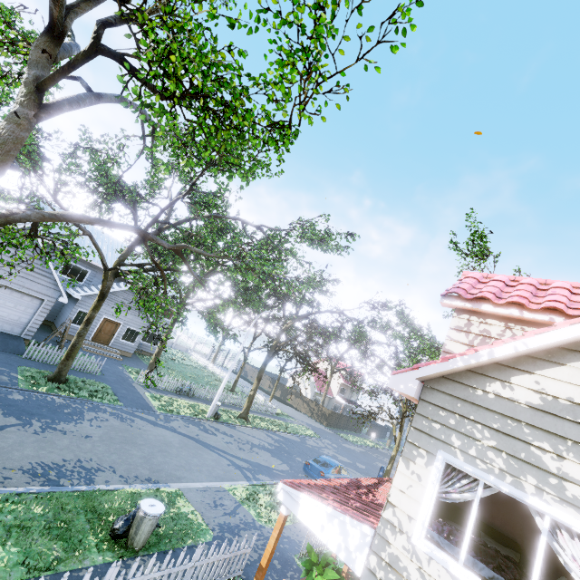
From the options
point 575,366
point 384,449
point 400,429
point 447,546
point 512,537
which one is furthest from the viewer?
point 384,449

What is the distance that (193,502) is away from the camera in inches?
411

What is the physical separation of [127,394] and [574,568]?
19727 millimetres

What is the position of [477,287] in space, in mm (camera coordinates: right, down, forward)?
(3995, -48, 6191)

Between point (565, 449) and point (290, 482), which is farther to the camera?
point (290, 482)

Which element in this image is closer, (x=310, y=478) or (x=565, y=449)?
(x=565, y=449)

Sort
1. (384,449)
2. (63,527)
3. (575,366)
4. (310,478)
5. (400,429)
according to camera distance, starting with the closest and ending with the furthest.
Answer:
1. (575,366)
2. (63,527)
3. (310,478)
4. (400,429)
5. (384,449)

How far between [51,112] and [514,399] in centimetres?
989

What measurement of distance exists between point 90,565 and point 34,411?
778cm

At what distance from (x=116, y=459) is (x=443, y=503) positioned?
1111 cm

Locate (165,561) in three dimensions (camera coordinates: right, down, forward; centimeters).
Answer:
(-264, 575, 614)

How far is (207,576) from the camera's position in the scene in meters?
7.57

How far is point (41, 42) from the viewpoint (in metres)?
5.88

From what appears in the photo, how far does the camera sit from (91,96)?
22.0ft

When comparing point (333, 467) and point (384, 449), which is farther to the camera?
point (384, 449)

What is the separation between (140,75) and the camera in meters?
5.20

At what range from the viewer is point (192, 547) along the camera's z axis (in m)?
8.28

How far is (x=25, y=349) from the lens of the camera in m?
17.1

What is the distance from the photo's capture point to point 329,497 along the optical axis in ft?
19.0

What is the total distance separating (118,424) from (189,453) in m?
3.63

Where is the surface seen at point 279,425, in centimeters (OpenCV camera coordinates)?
(-101, 1307, 2797)

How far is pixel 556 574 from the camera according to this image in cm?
567

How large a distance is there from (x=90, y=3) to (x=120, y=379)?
19.6 m
